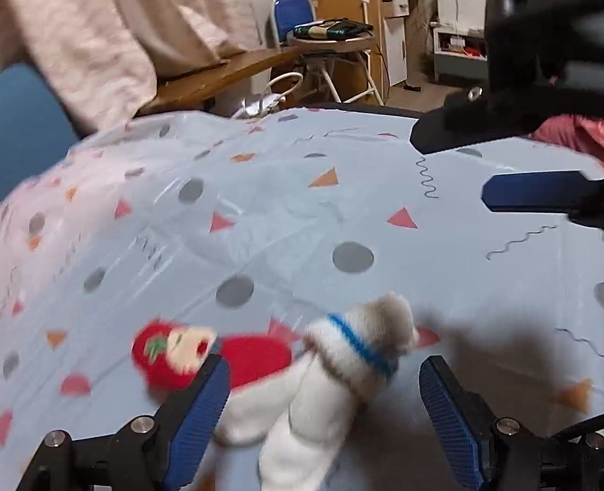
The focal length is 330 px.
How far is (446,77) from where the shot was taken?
1933 mm

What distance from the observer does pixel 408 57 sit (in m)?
2.077

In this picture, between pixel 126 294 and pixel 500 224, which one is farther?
pixel 126 294

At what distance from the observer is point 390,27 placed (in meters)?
1.579

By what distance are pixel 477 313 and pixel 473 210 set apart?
0.109 m

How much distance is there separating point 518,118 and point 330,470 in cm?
16.9

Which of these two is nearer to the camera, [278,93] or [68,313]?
[68,313]

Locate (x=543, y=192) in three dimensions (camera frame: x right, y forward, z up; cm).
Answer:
(10.2, 11.0, 2.5)

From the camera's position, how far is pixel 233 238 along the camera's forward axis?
282 millimetres

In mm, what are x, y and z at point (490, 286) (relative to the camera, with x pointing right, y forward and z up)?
(128, 195, -27)

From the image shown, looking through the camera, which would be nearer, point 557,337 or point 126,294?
point 557,337

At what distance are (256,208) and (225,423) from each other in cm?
20.4

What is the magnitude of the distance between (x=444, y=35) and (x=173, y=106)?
2125mm

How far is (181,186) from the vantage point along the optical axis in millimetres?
330

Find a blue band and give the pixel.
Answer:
[360,345]

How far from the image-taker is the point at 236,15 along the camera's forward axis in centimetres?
104.5

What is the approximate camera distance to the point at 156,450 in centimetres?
6.5

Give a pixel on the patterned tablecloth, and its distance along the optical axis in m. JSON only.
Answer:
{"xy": [306, 220], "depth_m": 0.282}

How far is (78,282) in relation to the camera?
27.7 centimetres
